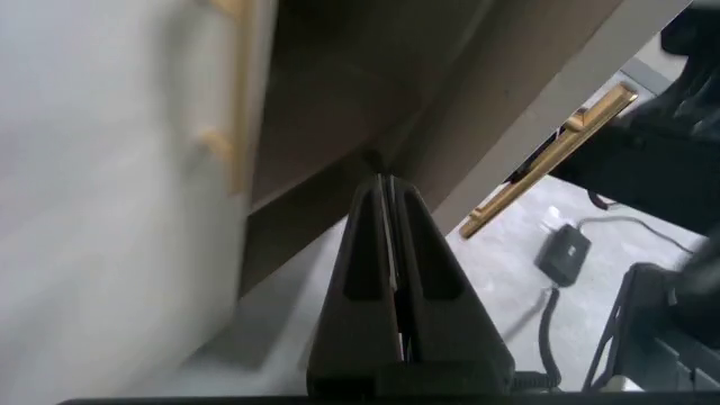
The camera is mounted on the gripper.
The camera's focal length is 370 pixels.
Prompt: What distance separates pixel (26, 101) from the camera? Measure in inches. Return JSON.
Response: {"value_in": 5.1}

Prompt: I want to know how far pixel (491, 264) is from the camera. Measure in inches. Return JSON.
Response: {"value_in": 38.7}

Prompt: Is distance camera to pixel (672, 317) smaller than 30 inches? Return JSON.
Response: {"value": true}

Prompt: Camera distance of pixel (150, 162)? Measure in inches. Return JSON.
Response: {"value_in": 7.8}

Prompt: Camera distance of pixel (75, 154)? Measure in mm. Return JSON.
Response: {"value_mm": 159}

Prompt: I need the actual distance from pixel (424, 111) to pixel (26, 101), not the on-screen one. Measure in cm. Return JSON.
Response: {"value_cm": 55.0}

